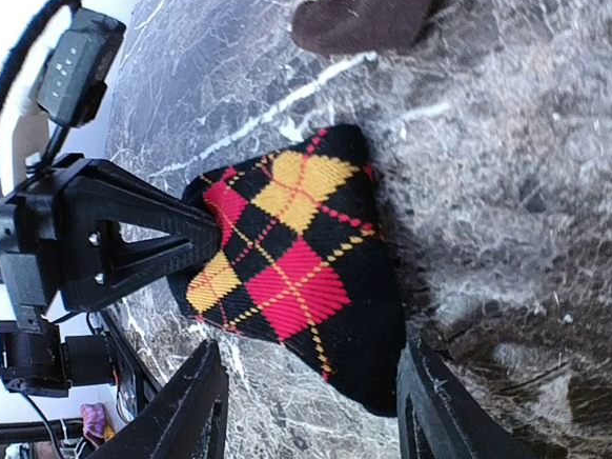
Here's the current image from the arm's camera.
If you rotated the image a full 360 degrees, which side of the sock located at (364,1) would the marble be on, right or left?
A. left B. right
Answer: B
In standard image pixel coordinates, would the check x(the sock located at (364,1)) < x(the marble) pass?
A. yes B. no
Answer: A
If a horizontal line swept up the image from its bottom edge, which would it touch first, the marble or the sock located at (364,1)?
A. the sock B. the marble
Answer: B
